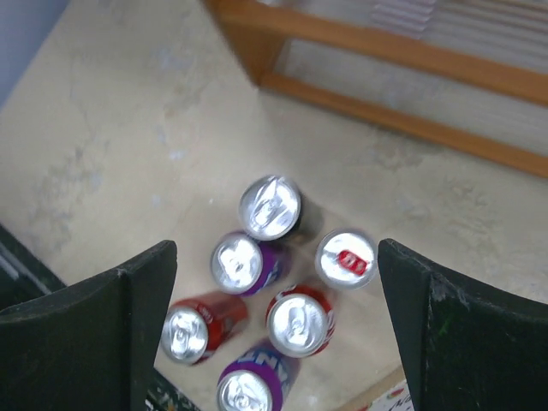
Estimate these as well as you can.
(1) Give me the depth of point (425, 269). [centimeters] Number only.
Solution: 10.5
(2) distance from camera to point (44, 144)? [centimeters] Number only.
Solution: 52.7
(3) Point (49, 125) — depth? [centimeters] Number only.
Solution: 53.0
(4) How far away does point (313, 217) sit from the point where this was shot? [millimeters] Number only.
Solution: 422
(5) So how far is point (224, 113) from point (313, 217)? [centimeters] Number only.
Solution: 19.0
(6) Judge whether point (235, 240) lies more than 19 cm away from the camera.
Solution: yep
